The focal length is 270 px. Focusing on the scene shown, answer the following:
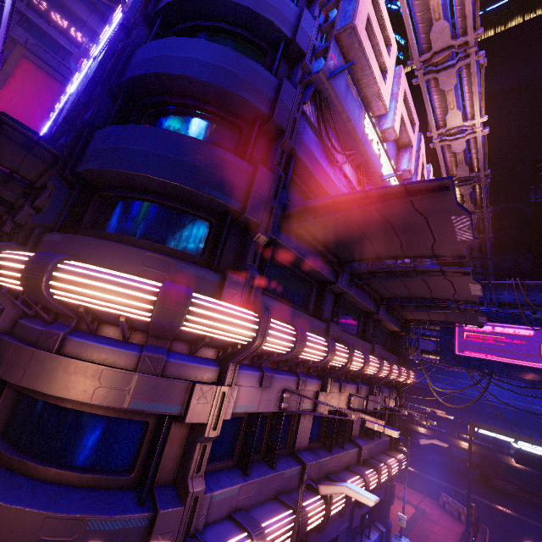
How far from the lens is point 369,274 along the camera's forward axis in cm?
1141

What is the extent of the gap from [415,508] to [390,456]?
405 inches

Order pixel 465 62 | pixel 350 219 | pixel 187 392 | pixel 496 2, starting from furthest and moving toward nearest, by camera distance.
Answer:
1. pixel 496 2
2. pixel 465 62
3. pixel 350 219
4. pixel 187 392

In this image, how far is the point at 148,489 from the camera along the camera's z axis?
18.0 feet

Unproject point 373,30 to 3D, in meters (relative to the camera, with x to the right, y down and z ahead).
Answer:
(3.43, -8.01, 9.04)

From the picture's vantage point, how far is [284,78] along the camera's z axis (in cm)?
781

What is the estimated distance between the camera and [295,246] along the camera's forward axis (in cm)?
858

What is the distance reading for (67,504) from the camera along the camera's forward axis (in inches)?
184

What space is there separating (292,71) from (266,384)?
9672 mm

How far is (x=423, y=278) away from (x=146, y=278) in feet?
32.4

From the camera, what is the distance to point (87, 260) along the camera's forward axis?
5.59 metres

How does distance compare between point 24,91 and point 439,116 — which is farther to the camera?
point 24,91

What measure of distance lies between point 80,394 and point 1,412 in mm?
2492

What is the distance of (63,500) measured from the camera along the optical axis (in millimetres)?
4715

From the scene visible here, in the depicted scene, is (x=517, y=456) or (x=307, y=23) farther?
(x=517, y=456)

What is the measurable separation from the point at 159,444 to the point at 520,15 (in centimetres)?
10557

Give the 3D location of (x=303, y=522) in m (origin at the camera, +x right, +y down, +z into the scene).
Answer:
(0.88, 6.77, 7.31)

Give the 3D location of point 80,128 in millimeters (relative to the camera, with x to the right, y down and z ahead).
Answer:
(-5172, -3865, 7340)

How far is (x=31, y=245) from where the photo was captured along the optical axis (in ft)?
20.7

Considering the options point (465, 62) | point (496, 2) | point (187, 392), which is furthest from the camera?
point (496, 2)

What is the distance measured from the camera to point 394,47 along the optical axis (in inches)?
420

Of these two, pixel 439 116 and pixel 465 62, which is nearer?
pixel 465 62

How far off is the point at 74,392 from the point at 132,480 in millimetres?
2166
